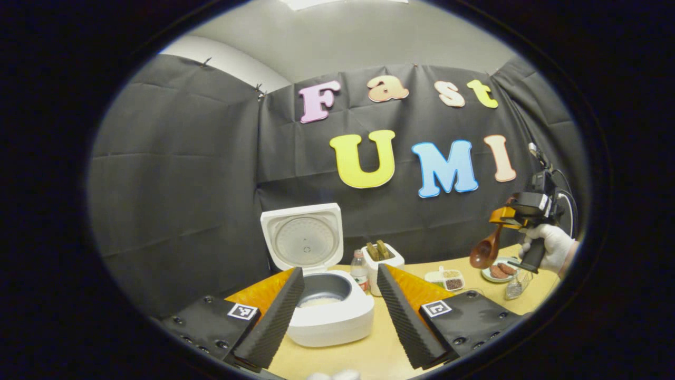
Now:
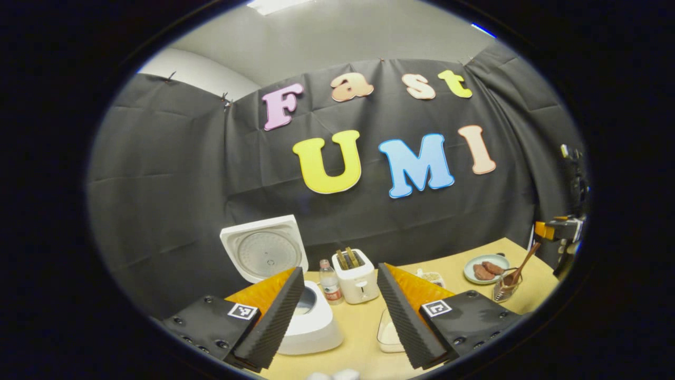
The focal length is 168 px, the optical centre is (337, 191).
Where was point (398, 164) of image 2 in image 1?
[429, 166]
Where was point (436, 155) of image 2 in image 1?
[463, 161]
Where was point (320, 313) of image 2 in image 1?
[356, 301]
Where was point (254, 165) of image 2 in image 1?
[288, 156]
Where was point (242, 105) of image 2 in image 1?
[277, 97]
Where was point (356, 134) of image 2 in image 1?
[392, 134]
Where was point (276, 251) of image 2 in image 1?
[315, 238]
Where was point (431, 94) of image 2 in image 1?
[461, 102]
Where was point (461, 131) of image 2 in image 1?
[486, 139]
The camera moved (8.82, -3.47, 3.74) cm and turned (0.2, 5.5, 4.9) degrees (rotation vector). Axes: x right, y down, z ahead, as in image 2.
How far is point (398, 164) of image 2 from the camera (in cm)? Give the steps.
Same point in image 1: (429, 166)
Lens distortion: too large to triangulate
Estimated depth ~ 78.5 cm
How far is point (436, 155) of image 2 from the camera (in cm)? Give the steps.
Same point in image 1: (463, 161)
Lens distortion: too large to triangulate
Estimated depth ~ 73.5 cm
